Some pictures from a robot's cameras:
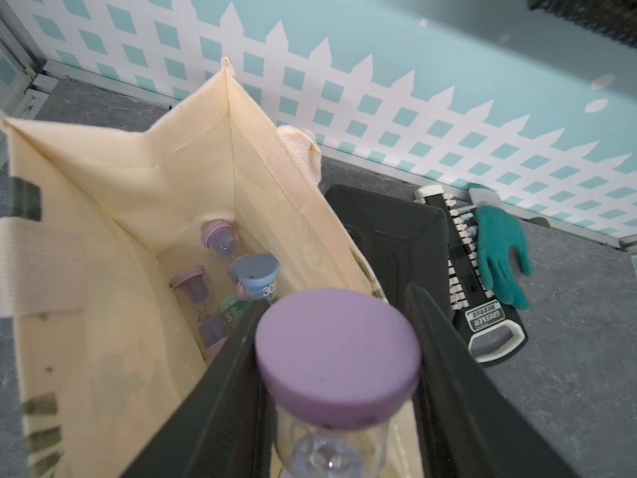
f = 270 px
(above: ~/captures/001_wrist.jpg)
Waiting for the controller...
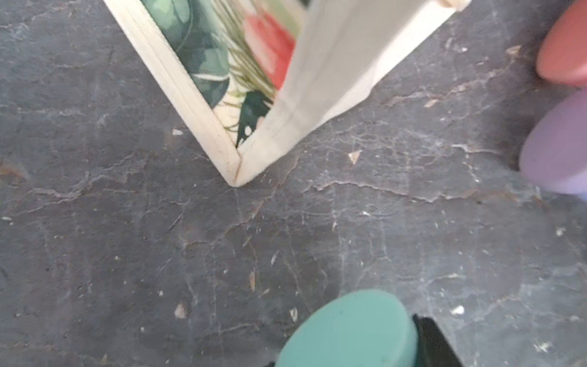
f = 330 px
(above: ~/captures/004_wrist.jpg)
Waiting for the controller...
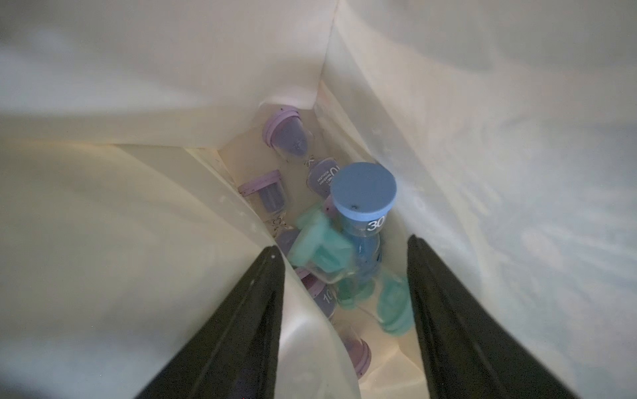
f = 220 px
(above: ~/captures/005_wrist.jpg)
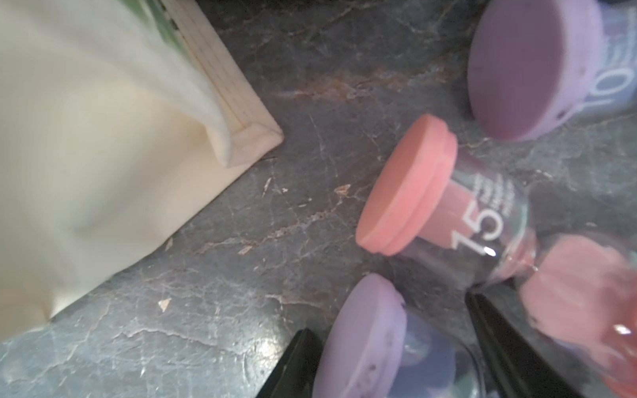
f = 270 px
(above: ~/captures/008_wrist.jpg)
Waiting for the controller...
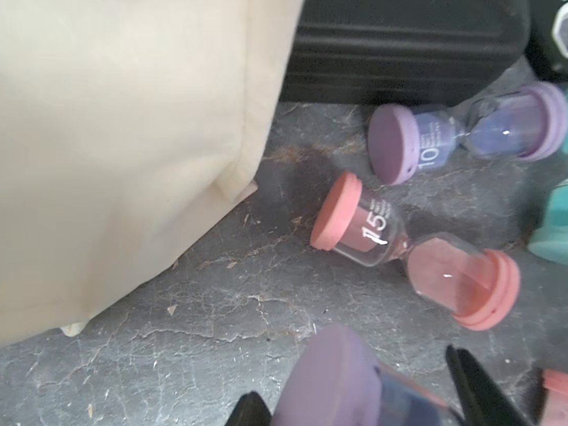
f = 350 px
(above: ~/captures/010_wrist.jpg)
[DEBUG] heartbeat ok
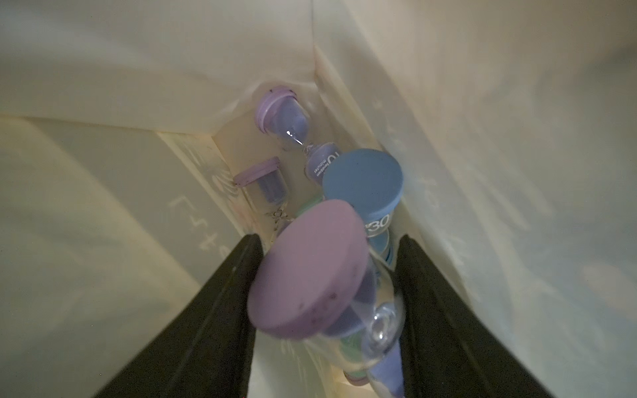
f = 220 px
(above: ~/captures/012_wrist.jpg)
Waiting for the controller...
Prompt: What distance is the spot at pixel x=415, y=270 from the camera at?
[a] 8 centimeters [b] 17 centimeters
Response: [a] 8 centimeters

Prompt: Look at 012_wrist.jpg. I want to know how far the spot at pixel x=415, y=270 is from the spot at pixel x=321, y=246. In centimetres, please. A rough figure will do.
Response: 3 centimeters

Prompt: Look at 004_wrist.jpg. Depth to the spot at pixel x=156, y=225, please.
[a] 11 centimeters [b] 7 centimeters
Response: [a] 11 centimeters

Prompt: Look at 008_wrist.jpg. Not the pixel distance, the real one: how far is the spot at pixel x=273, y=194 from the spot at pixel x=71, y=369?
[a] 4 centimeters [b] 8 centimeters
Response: [b] 8 centimeters

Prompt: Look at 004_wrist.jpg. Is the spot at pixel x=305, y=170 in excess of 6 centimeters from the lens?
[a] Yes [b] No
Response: [a] Yes

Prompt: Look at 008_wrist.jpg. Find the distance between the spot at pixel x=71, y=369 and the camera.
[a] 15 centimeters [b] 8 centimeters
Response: [b] 8 centimeters

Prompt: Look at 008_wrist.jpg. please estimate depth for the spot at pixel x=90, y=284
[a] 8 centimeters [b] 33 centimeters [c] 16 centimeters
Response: [a] 8 centimeters

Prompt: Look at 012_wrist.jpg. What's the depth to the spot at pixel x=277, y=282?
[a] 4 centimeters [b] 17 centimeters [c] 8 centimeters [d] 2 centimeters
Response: [c] 8 centimeters

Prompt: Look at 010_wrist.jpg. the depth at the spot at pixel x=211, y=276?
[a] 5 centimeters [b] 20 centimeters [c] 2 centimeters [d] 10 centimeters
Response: [b] 20 centimeters

